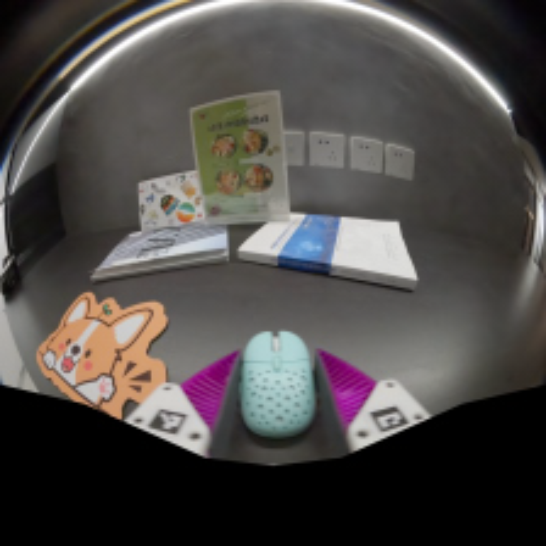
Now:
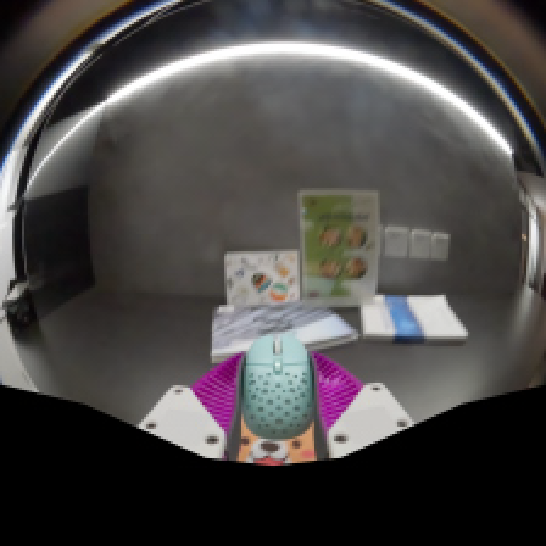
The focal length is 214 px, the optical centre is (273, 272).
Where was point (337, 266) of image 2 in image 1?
[235, 178]
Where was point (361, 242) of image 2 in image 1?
[261, 147]
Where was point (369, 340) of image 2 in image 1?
[243, 260]
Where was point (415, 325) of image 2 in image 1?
[322, 249]
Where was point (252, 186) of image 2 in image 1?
[162, 117]
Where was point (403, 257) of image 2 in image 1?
[339, 168]
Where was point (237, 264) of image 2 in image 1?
[148, 190]
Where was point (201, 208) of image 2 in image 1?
[125, 147]
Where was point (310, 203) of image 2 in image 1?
[199, 117]
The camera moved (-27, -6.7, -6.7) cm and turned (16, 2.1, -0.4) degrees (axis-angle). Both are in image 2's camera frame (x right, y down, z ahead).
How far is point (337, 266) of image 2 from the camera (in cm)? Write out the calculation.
Same point in image 1: (235, 178)
Lens distortion: too large to triangulate
Estimated depth ≈ 54.5 cm
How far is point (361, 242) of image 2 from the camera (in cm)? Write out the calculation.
Same point in image 1: (261, 147)
Lens distortion: too large to triangulate
Estimated depth ≈ 52.1 cm
